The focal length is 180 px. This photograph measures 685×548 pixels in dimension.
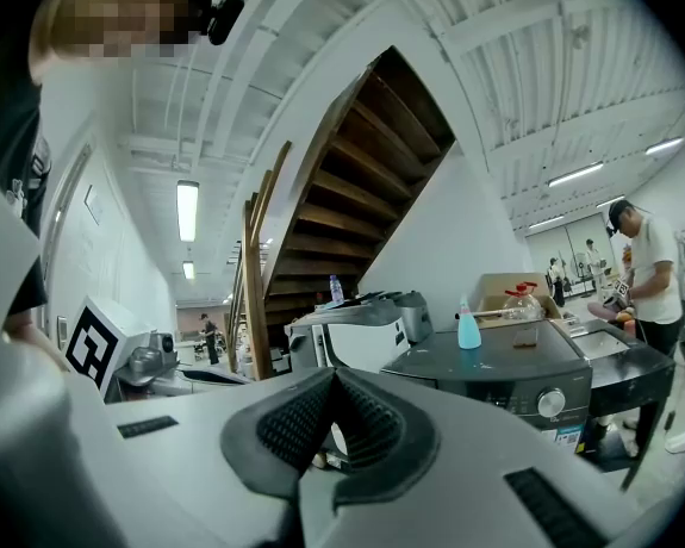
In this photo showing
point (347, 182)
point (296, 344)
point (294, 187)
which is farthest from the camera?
point (347, 182)

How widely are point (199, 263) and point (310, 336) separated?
3.966 metres

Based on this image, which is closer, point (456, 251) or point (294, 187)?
point (294, 187)

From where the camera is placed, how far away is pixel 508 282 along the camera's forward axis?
48.67 inches

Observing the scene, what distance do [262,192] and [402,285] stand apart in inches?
68.48

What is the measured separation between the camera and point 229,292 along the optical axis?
200.73 inches

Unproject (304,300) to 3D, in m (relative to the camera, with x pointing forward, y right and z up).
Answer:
(2.184, -0.474, -0.333)

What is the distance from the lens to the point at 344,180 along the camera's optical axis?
4.659ft

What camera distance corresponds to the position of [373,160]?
1368 millimetres

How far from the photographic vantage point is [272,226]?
2389mm

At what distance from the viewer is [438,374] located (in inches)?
16.65

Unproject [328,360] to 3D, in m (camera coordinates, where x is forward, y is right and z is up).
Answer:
(0.873, -0.074, -0.449)

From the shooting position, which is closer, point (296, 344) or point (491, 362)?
point (491, 362)

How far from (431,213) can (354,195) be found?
907 mm

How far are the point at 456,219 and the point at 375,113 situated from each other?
4.029ft

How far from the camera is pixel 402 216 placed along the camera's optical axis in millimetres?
1939

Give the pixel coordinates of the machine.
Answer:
(514, 375)

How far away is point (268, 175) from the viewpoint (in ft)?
4.785
